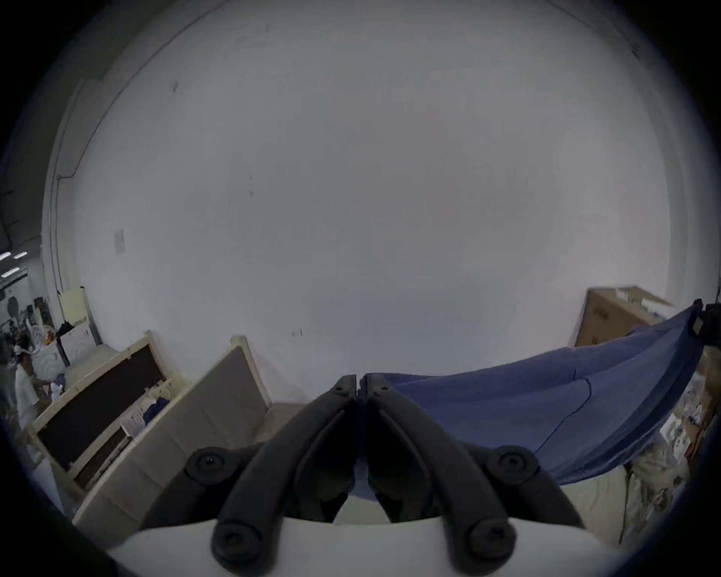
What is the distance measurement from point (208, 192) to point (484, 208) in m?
0.99

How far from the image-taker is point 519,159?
48.9 cm

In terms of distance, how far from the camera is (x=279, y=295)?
2.416ft

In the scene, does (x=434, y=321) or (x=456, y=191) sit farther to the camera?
(x=434, y=321)

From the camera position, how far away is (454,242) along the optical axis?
0.61 meters

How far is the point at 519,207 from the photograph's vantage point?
0.54 meters

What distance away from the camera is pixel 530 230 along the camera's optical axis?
0.56 meters

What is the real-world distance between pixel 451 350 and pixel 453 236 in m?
0.41

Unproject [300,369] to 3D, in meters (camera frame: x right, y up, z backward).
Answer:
(-0.249, -0.335, -0.830)

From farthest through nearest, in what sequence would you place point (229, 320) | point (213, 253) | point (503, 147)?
point (229, 320) → point (213, 253) → point (503, 147)

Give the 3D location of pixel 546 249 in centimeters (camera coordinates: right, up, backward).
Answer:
(66.3, 14.3, -56.7)

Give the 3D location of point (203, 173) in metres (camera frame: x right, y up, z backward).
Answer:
(-0.628, 0.464, -0.618)

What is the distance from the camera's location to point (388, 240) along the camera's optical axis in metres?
0.64

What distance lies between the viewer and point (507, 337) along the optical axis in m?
0.69

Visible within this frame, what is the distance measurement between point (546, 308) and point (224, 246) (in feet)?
4.18

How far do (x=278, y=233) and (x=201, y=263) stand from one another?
407mm

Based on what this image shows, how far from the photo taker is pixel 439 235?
61.3 centimetres

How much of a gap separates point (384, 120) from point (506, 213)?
482 mm

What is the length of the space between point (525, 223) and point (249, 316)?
107.4cm

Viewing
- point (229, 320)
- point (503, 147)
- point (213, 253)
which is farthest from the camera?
point (229, 320)

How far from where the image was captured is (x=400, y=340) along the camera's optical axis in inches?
28.99

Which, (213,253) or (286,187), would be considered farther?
(213,253)

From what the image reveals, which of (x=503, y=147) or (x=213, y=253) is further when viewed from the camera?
(x=213, y=253)
